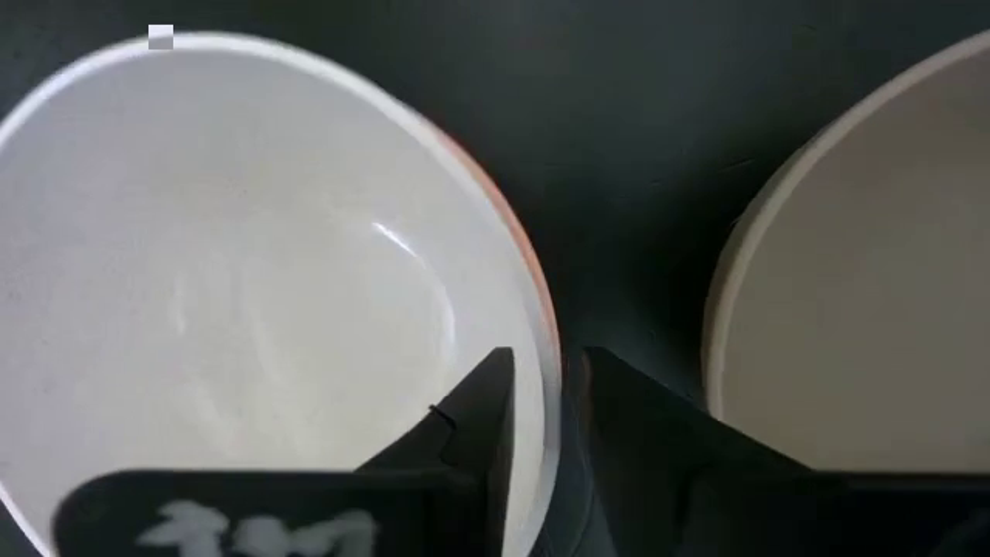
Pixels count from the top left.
Give the depth of the grey-brown bowl @ column 851, row 279 relative to the camera. [millimetres] A rough figure will do. 166 mm
Tell me whether the grey-brown bowl @ column 851, row 279 is left or right of the end effector. right
